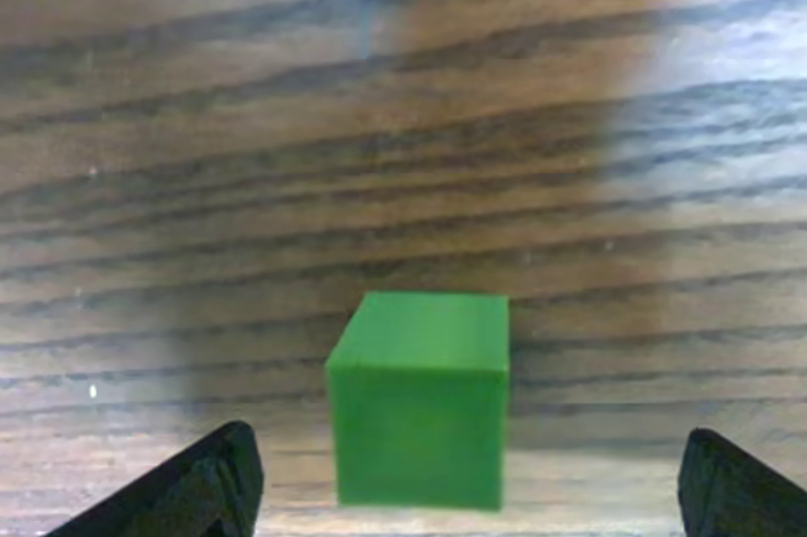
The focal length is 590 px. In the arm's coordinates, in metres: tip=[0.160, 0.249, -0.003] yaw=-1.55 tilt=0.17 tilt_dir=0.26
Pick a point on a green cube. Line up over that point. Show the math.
Green cube: pixel (418, 396)
Going straight down, the gripper lands at: (468, 458)
Error right in the image ≈ -0.007 m
Error up in the image ≈ 0.018 m
Image right, in the arm's axes = (cos(yaw), sin(yaw)) = (cos(-1.55), sin(-1.55)) = (0.021, -1.000)
Image up, in the arm's axes = (-sin(yaw), cos(yaw)) = (1.000, 0.021)
Move = error right · image right + error up · image up = -0.007 · (0.021, -1.000) + 0.018 · (1.000, 0.021) = (0.018, 0.007) m
Goal = tip + move = (0.160, 0.249) + (0.018, 0.007) = (0.178, 0.256) m
Distance to move = √(0.018² + 0.007²) = 0.019 m
Lined up already (within 0.02 m)? 0.019 < 0.02, so yes
